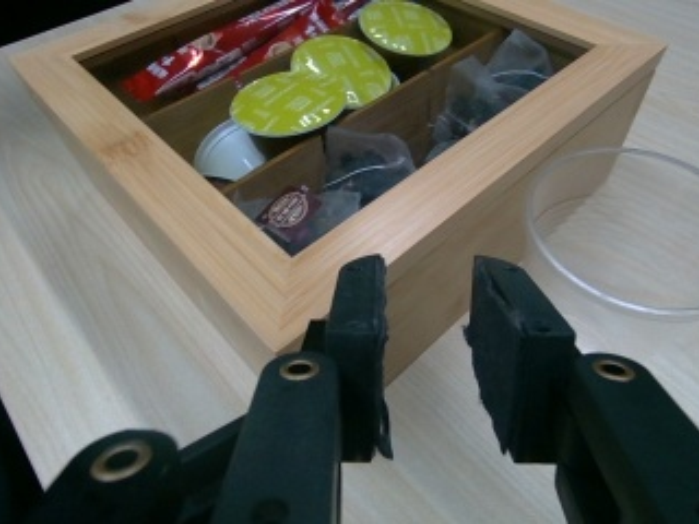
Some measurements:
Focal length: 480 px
Looking through the camera, the box at column 503, row 208 is about 18.7 centimetres away.
The photo places point column 394, row 70 at a depth of 26.3 centimetres.
Point column 84, row 326 is at a depth of 25.1 centimetres.
The camera sees point column 322, row 162 at a depth of 21.7 centimetres.
The camera sees point column 396, row 298 at a depth of 16.6 centimetres.
Point column 558, row 429 lies at roughly 7.3 centimetres from the camera.
